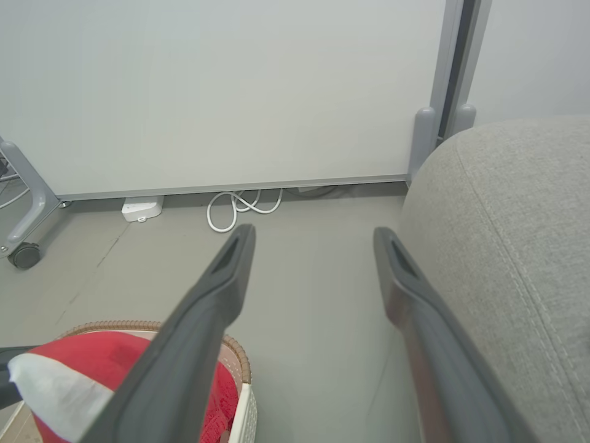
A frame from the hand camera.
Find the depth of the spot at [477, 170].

26.6 centimetres

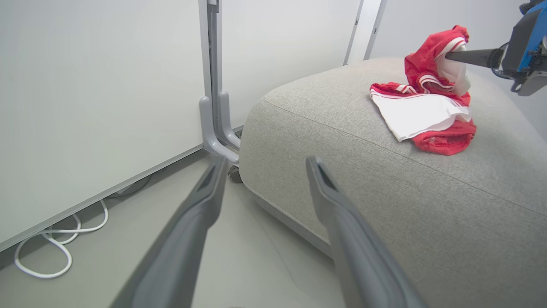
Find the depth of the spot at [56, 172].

41.1 centimetres

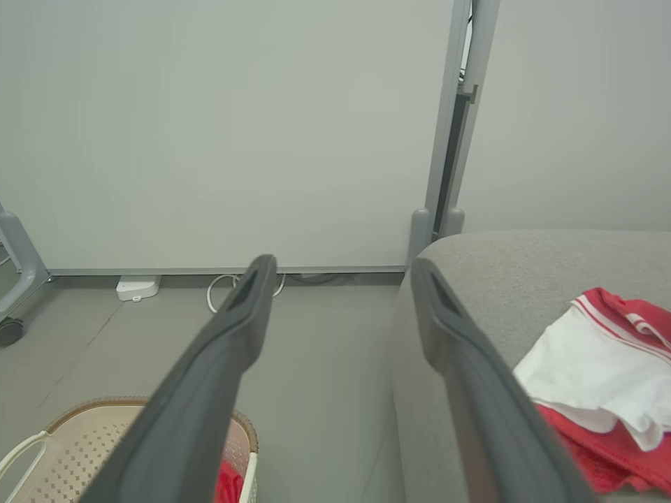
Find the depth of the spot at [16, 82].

62.0 centimetres

